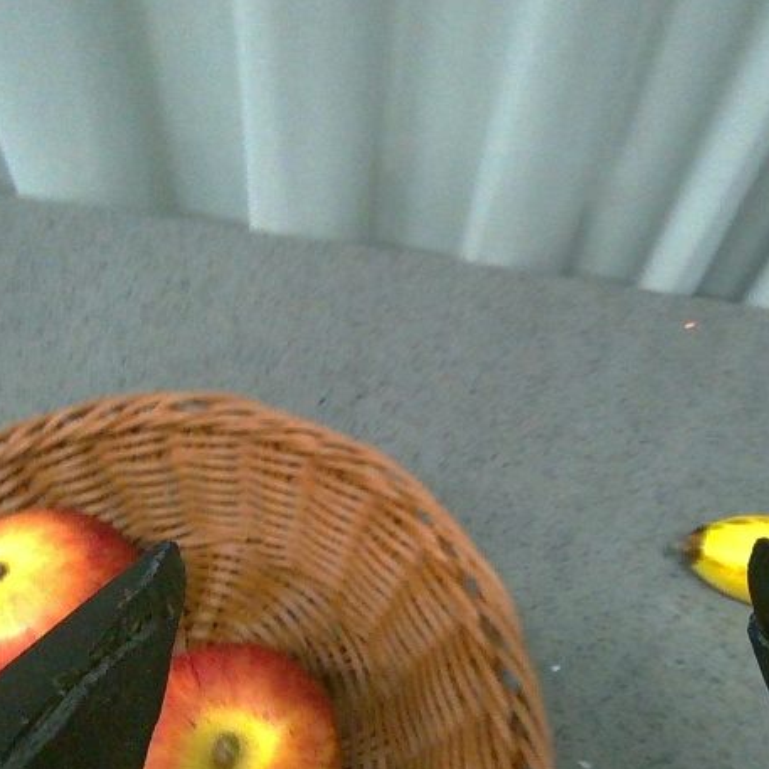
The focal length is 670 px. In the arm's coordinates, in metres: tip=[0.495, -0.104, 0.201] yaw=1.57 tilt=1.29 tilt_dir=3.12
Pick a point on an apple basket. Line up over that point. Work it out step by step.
Apple basket: pixel (362, 552)
Spot straight below the gripper: below the image
Error right in the image ~ -0.007 m
Error up in the image ~ 0.078 m
Image right, in the arm's axes = (cos(yaw), sin(yaw)) = (cos(1.57), sin(1.57)) = (0.001, 1.000)
Image up, in the arm's axes = (-sin(yaw), cos(yaw)) = (-1.000, 0.001)
Move = error right * image right + error up * image up = -0.007 * (0.001, 1.000) + 0.078 * (-1.000, 0.001) = (-0.078, -0.007) m
Target = tip + move = (0.495, -0.104) + (-0.078, -0.007) = (0.417, -0.111) m
Length of the move = sqrt((-0.078)**2 + (-0.007)**2) = 0.078 m
Lined up to begin with (within 0.02 m)? 0.078 >= 0.02, so no
